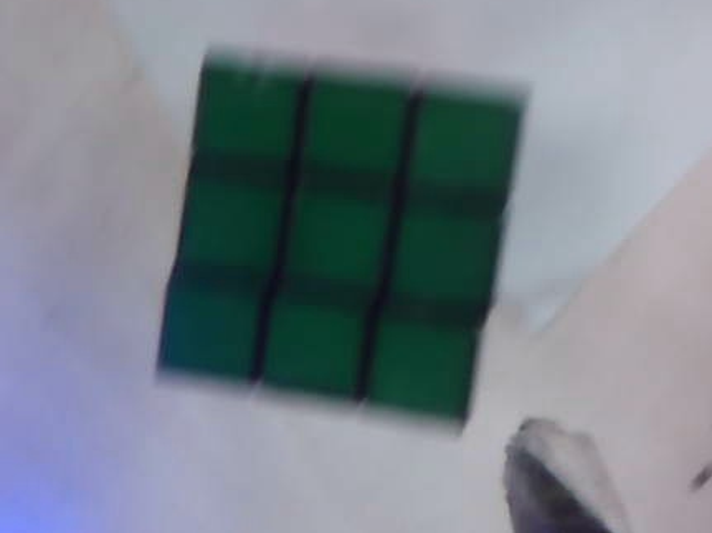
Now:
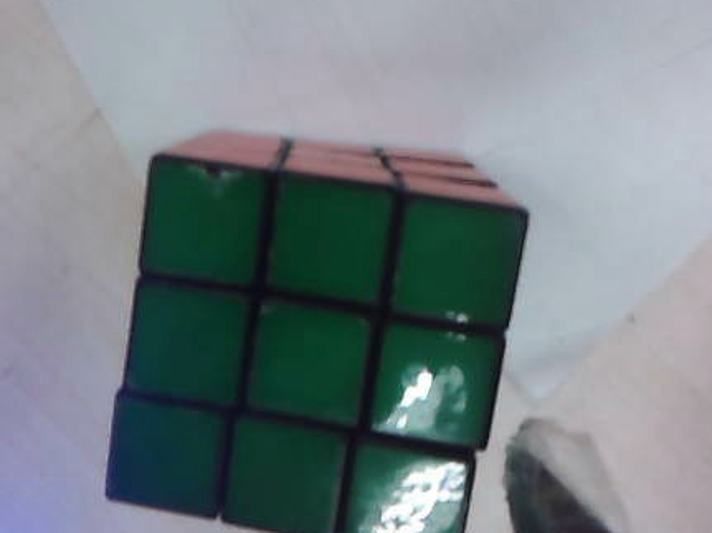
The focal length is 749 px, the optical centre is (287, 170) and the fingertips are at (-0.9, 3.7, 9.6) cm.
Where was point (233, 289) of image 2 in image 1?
[271, 180]
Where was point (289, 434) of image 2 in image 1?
[318, 308]
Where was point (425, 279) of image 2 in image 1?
[435, 167]
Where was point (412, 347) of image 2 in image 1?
[425, 227]
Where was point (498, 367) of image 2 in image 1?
[499, 241]
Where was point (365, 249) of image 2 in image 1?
[384, 143]
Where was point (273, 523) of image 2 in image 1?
[305, 382]
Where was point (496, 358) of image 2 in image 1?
[493, 236]
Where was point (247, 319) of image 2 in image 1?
[283, 204]
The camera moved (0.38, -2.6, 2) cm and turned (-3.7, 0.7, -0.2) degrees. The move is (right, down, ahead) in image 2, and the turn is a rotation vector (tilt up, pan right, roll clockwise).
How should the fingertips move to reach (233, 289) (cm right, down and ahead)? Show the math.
Match in image 1: (271, 180)
Lens distortion: small
With the camera's turn undone = (271, 180) rotated by (3.7, -0.7, 0.2) degrees = (262, 132)
Shift in y = 132 - 289 = -157 px
Pixels from centre = 132 - 170 = -38 px
Depth = (focal length · move down - pixels from centre · move ahead) / shift = (749 · (-2.6) - (-38) · 2) / (-157) = (-1947.4 - (-76)) / (-157) = -1871.4 / (-157) = 11.9 cm
Right of the camera = (x - centre x) · depth / focal length = (233 - 287) · 11.9 / 749 = -0.9 cm
Down from the camera = (y - centre y) · depth / focal length = (289 - 170) · 11.9 / 749 = 1.9 cm
Offset = (right, down, depth) - fingertips = (-0.9, 1.9, 11.9) - (-0.9, 3.7, 9.6) = (0.0, -1.8, 2.3) cm
Is that point where the fingertips would close? no
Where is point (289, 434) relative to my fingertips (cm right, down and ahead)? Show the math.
Match in image 1: (318, 308)
Lens distortion: small
With the camera's turn undone = (318, 308) rotated by (3.7, -0.7, 0.2) degrees = (308, 259)
Shift in y = 259 - 434 = -175 px
Pixels from centre = 259 - 170 = 89 px
Depth = (focal length · move down - pixels from centre · move ahead) / shift = (749 · (-2.6) - 89 · 2) / (-175) = (-1947.4 - 178) / (-175) = -2125.4 / (-175) = 12.1 cm
Right of the camera = (x - centre x) · depth / focal length = (289 - 287) · 12.1 / 749 = 0.0 cm
Down from the camera = (y - centre y) · depth / focal length = (434 - 170) · 12.1 / 749 = 4.3 cm
Offset = (right, down, depth) - fingertips = (0.0, 4.3, 12.1) - (-0.9, 3.7, 9.6) = (0.9, 0.6, 2.5) cm
Is that point where the fingertips would close? no
